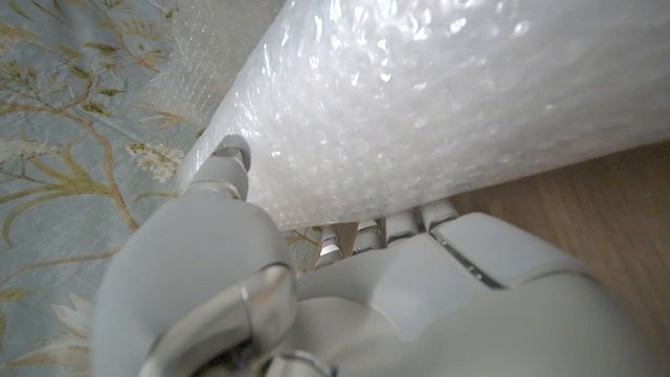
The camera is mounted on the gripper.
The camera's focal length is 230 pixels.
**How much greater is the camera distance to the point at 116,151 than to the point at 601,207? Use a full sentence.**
Depth-wise, the point at 116,151 exceeds the point at 601,207 by 27.0 cm.

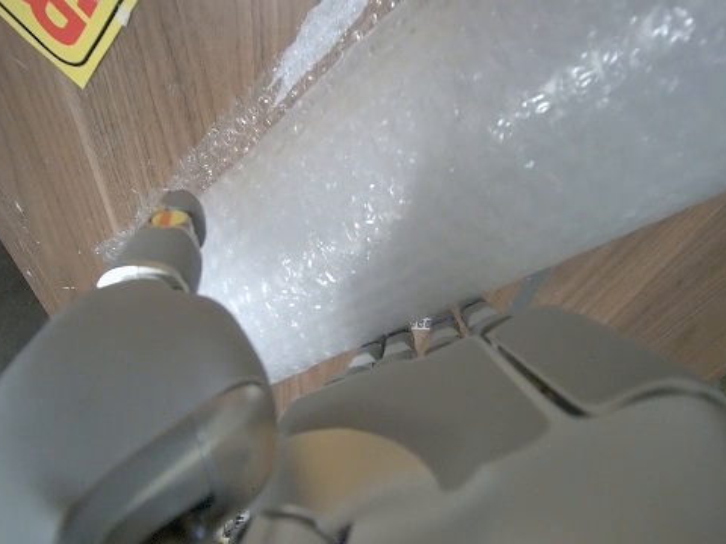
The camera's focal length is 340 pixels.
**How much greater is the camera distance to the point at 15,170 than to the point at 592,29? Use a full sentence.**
Depth-wise, the point at 15,170 exceeds the point at 592,29 by 14.4 cm.

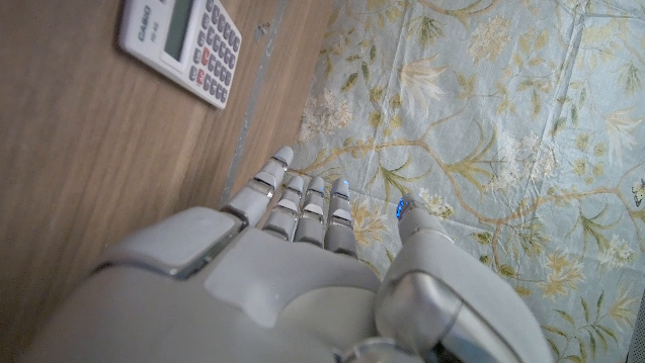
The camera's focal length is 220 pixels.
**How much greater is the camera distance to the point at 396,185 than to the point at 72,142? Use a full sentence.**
Depth-wise, the point at 396,185 exceeds the point at 72,142 by 38.5 cm.

